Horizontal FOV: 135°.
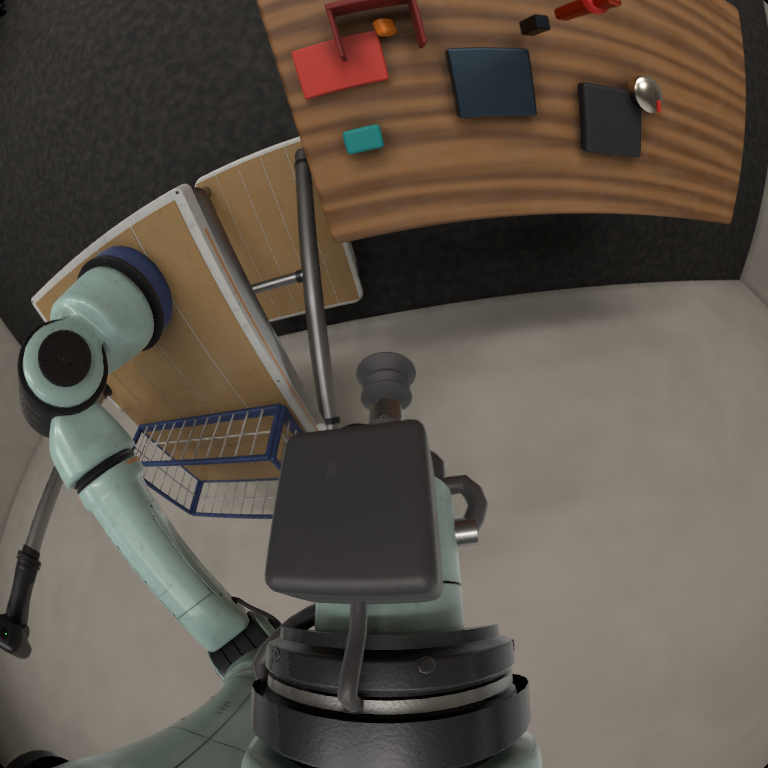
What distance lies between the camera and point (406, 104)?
0.367 meters

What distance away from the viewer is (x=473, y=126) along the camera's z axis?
0.389 metres

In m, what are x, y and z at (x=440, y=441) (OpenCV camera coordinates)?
(0.185, 0.188, 1.042)

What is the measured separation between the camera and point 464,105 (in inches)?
13.65

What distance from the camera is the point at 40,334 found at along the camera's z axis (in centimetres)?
20.8

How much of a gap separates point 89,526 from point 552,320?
2461mm

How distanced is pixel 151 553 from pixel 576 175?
2.710 ft

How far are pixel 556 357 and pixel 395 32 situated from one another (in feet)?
3.909

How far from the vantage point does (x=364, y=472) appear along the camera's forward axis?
60 mm

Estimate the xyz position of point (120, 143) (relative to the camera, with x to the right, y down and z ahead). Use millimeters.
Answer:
(-1162, -1060, 808)

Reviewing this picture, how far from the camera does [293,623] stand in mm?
69

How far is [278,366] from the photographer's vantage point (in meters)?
0.527

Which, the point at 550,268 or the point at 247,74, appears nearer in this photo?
the point at 247,74

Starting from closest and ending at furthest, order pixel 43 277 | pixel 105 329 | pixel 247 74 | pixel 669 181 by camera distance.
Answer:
pixel 105 329, pixel 669 181, pixel 247 74, pixel 43 277

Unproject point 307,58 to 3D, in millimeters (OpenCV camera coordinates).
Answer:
(-112, -475, 295)

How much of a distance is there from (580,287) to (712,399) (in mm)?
884

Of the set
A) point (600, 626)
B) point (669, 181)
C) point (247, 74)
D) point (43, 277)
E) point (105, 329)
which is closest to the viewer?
point (105, 329)

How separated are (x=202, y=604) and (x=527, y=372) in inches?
47.13

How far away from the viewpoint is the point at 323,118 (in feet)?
1.249

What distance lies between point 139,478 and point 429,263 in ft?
4.478

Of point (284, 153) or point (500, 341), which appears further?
point (500, 341)

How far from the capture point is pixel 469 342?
133.0cm

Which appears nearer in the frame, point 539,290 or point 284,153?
point 284,153
